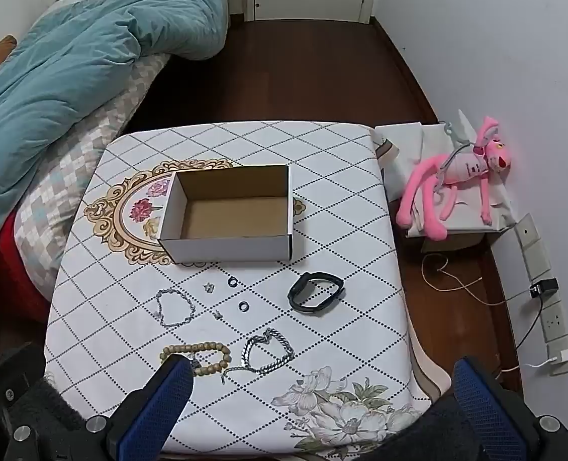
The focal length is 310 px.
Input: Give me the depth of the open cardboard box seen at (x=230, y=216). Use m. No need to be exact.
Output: It's 0.49 meters away.
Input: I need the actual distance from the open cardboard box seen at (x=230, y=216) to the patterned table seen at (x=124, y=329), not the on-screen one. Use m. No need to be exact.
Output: Close to 0.24 meters.
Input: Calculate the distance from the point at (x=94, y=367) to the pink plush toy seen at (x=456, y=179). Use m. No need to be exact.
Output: approx 0.99 meters
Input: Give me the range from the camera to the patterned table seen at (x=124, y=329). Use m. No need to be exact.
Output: About 0.40 meters.
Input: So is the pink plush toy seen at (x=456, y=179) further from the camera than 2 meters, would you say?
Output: No.
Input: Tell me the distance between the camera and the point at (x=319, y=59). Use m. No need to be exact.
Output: Looks like 1.60 meters.
